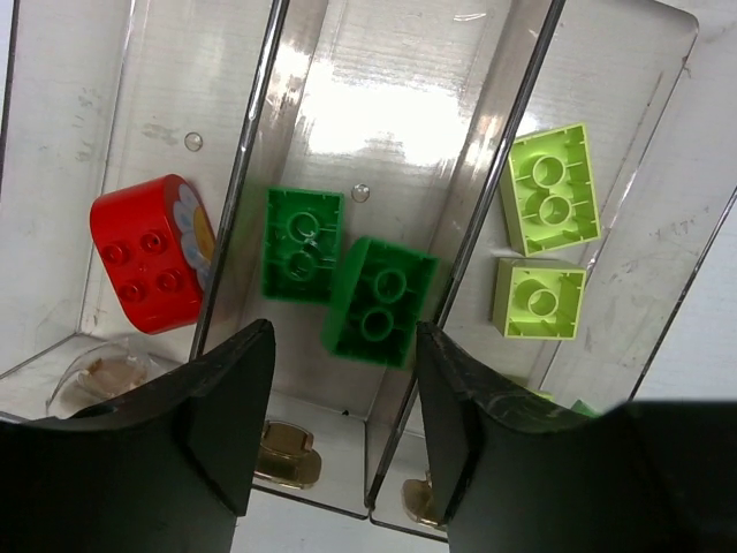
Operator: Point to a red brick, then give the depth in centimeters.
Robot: (150,252), 17.2 cm
